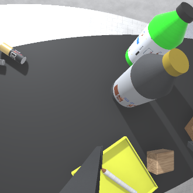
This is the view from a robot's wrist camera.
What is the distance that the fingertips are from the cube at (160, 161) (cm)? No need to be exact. 18 cm
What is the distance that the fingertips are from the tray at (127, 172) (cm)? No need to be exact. 20 cm
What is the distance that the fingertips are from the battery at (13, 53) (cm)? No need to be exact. 28 cm
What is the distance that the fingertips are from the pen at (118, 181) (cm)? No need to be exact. 19 cm
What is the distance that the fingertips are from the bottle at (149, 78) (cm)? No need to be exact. 10 cm
